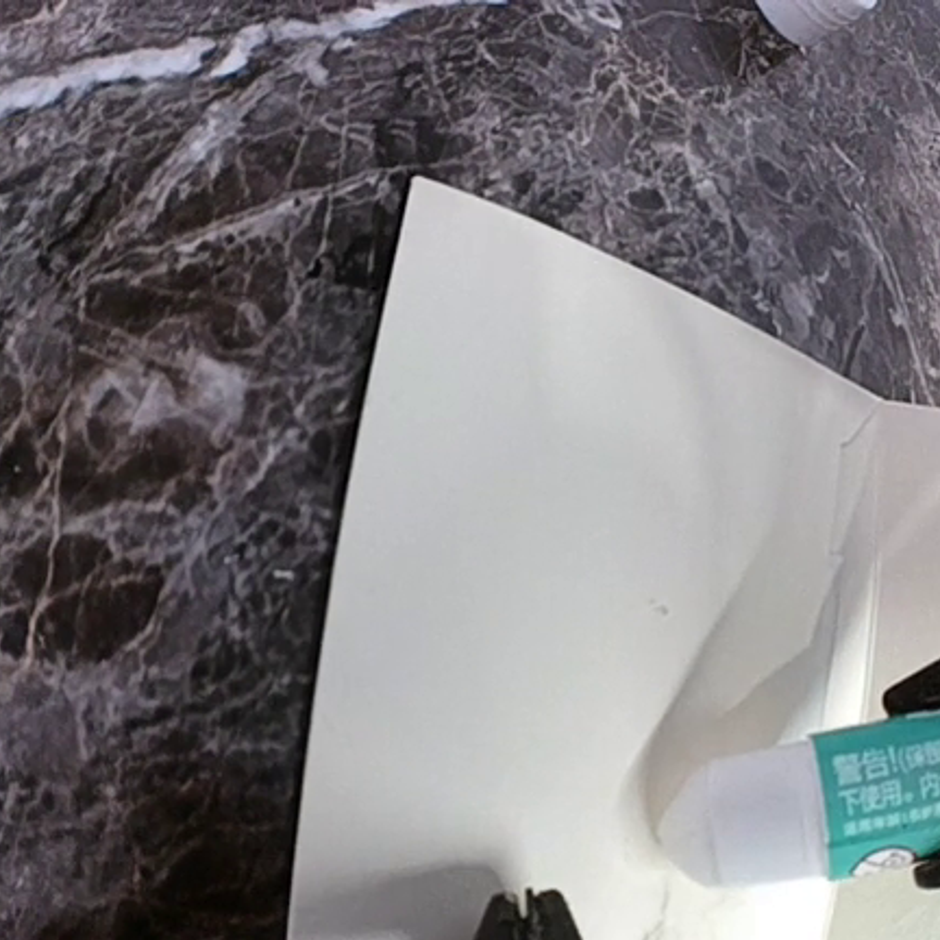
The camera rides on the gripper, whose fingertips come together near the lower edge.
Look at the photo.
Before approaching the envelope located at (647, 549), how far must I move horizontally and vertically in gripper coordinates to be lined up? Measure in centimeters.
right 1.8 / up 3.9

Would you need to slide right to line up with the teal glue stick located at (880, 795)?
yes

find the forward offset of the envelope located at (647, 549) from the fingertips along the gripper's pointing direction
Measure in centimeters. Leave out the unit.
3.7

